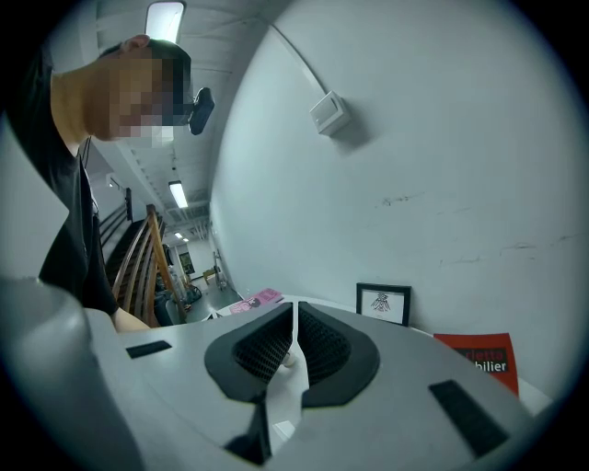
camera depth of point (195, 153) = 164 cm.
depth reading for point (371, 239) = 33 cm.
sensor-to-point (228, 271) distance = 280 cm.
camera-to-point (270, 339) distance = 8 cm.
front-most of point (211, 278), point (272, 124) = Point (272, 124).
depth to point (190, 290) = 300 cm.
